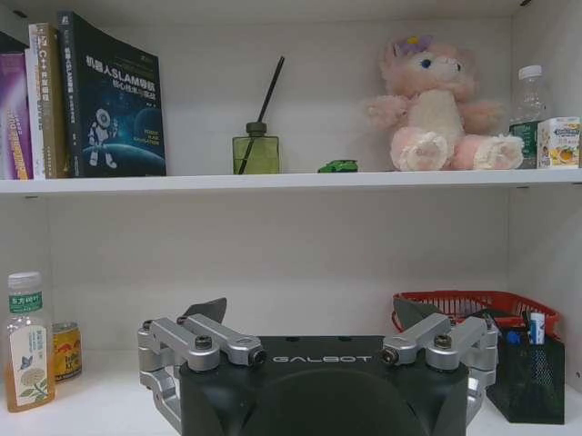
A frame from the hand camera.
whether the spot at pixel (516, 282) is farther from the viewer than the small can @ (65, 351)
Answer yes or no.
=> Yes
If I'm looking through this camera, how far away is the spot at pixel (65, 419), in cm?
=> Estimated at 50.6 cm.
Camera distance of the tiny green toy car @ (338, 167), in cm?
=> It's about 52.6 cm away.
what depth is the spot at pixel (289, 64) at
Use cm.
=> Roughly 71.2 cm from the viewpoint.
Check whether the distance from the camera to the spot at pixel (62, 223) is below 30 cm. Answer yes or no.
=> No
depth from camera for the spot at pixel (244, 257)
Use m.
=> Depth: 0.737 m.
